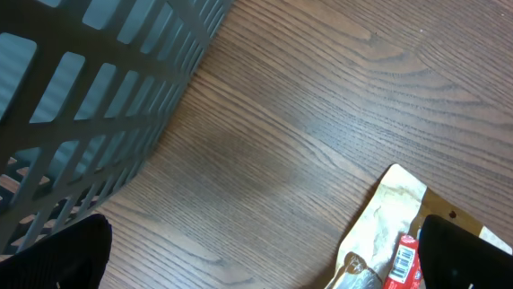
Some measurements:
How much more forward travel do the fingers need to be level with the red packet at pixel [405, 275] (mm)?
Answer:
Estimated 115 millimeters.
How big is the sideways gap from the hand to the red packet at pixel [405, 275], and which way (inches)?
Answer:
It comes to 5.5 inches right.
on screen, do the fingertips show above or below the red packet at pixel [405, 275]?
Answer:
In the shot, the fingertips are above the red packet at pixel [405, 275].
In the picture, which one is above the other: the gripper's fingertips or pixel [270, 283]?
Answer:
The gripper's fingertips appear above pixel [270, 283] in the picture.
